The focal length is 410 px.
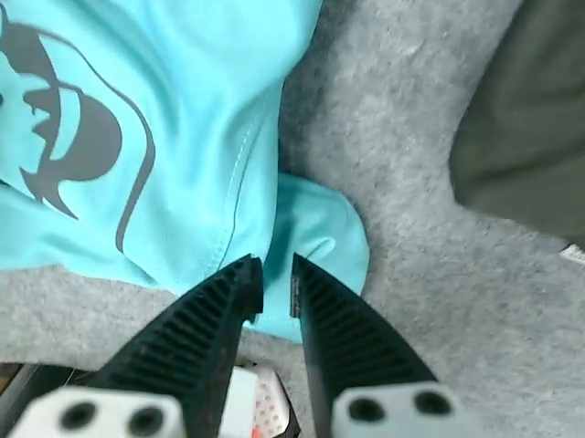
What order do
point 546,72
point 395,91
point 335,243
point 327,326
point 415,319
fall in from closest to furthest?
point 327,326, point 546,72, point 395,91, point 335,243, point 415,319

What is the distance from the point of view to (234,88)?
16.3 centimetres

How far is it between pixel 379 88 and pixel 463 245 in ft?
0.322

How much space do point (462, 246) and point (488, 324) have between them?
6.2 centimetres

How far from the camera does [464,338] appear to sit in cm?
25.6

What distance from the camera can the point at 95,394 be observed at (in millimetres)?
76

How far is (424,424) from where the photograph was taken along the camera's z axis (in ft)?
0.235

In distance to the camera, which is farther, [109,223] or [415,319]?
[415,319]

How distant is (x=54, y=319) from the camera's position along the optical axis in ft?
0.881

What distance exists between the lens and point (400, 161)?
0.650 feet

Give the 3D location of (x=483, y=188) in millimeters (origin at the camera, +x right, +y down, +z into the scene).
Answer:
(81, -10, 174)

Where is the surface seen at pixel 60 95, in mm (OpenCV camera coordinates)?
(-101, -52, 185)

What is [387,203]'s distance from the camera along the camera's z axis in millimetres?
211

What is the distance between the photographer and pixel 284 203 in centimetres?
20.2

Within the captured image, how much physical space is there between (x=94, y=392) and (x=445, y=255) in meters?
0.192

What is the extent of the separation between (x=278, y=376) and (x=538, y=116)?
0.215 meters

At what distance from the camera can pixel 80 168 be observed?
0.201 metres

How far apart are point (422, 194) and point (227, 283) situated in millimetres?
127

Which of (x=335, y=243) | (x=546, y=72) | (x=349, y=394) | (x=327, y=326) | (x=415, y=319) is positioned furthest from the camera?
(x=415, y=319)

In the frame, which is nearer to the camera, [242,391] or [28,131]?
[28,131]

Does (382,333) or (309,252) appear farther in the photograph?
(309,252)

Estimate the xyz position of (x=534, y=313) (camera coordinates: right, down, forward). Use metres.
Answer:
(0.144, 0.059, 0.243)

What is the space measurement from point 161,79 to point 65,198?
0.283 ft
